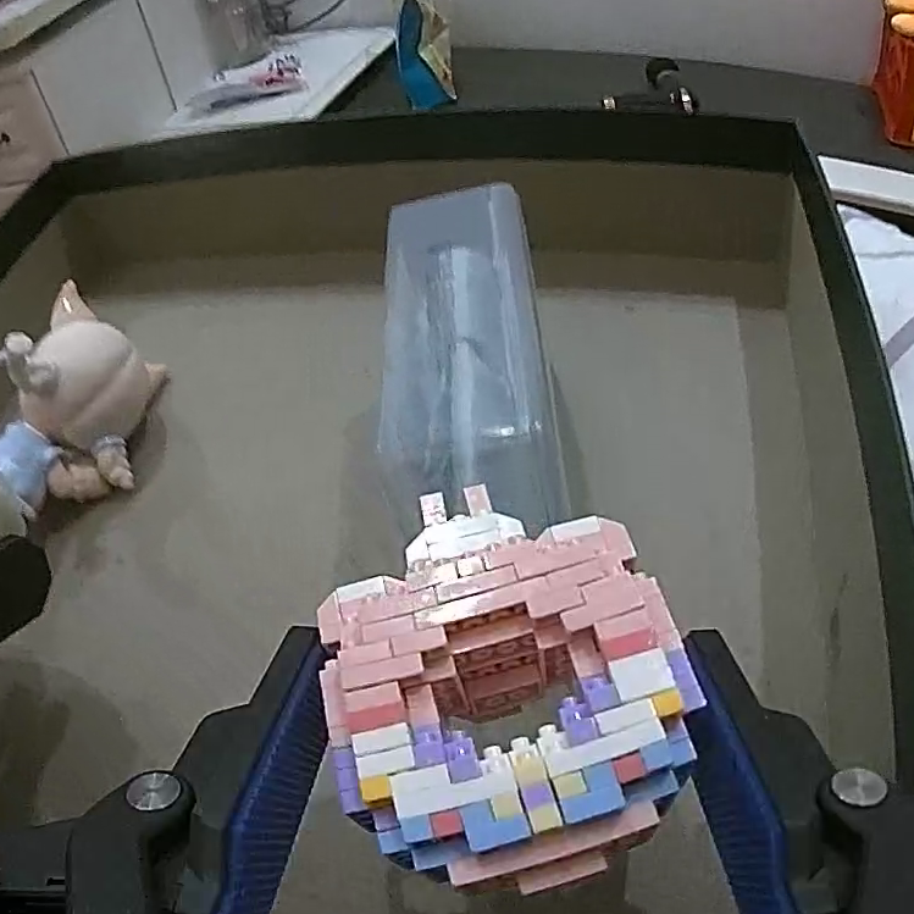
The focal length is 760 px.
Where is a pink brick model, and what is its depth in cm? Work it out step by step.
Position in the image: (489, 621)
Edges: (325, 714), (688, 663)
Apparent size = sqrt((688 - 325)^2 + (714 - 663)^2) = 367 px
Actual size ≈ 5.0 cm
Depth = focal length * actual size / apparent size = 760 * 5.0 / 367 = 10.4 cm
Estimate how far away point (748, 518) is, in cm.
18.1
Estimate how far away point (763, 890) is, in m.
0.07
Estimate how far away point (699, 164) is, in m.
0.22
